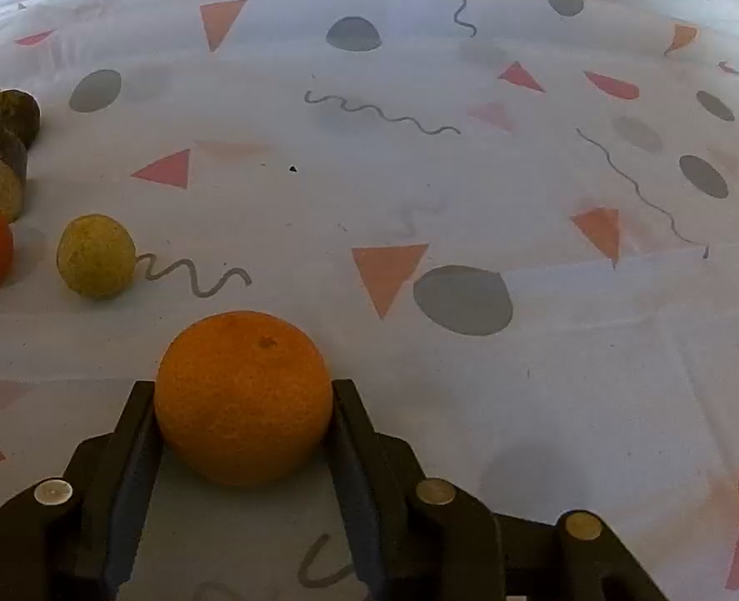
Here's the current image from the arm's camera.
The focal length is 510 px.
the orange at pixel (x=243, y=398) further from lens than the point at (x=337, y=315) nope
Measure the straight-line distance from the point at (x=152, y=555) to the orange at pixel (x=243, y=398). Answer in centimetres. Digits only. 4.5
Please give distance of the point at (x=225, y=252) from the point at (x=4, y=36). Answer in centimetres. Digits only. 27.9
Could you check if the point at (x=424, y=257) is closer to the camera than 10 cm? nope
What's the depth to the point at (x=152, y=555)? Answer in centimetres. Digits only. 9.7
